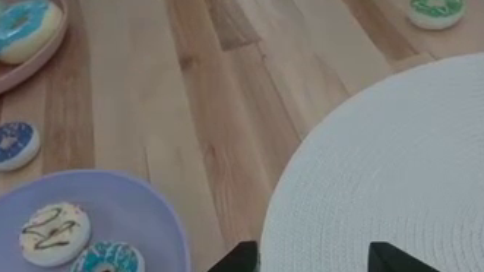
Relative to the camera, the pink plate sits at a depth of 46 centimetres.
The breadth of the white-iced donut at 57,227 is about 5 centimetres.
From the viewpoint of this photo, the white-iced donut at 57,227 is 33 centimetres away.
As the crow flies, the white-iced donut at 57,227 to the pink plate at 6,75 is 22 centimetres.
